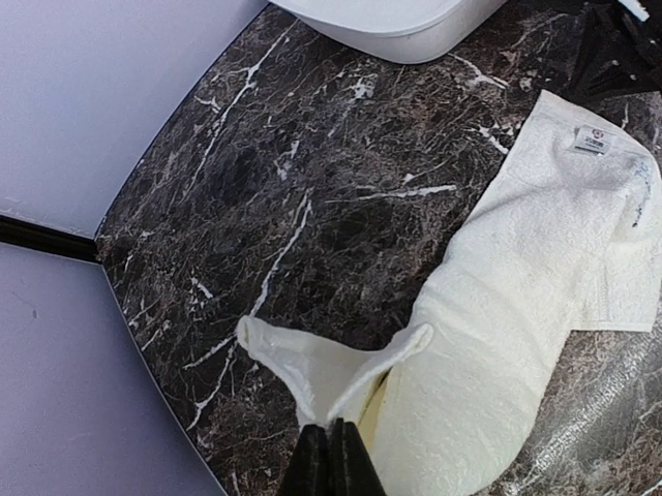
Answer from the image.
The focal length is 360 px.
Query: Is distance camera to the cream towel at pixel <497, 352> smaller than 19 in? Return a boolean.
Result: true
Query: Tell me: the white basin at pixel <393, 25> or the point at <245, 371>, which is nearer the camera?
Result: the white basin at pixel <393, 25>
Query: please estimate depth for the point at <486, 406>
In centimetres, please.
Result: 20.3 cm
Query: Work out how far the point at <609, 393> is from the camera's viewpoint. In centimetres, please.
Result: 18.6 cm
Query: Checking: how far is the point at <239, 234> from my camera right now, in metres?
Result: 0.358 m
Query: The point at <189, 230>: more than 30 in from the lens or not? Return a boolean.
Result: false
